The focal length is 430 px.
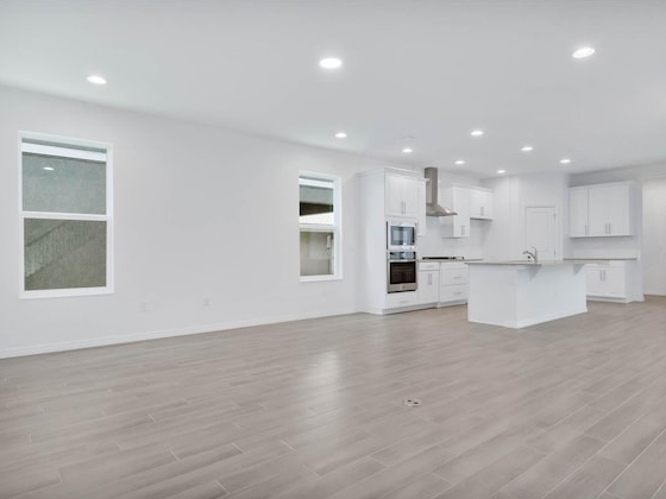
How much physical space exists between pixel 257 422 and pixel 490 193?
858cm

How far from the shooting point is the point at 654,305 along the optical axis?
7924mm

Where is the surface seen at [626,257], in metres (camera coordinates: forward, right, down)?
(8.94, 6.17, 0.16)

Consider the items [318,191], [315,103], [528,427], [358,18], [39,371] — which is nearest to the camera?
[528,427]

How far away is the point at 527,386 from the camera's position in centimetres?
333

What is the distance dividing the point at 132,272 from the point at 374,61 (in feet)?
11.9

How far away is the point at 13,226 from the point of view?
4.39 metres

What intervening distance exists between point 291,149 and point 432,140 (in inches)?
85.0

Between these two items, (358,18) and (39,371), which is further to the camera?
(39,371)

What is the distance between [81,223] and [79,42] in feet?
7.30

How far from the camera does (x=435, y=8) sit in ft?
9.62

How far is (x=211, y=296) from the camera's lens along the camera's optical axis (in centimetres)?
573

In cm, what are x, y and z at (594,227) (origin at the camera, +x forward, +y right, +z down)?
(917, 563, -48)

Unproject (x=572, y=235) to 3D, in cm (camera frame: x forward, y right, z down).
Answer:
(953, 537, -31)

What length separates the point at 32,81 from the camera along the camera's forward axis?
4.22 m

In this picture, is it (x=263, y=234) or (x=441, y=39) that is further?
(x=263, y=234)

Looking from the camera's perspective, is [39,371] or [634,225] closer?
[39,371]

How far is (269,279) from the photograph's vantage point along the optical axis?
20.7 feet

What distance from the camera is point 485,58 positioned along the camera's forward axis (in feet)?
12.1

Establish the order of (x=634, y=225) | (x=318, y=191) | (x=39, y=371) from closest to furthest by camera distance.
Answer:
(x=39, y=371) → (x=318, y=191) → (x=634, y=225)

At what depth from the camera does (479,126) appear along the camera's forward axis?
577 cm

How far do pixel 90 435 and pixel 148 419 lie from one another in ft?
1.07

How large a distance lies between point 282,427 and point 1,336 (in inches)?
137
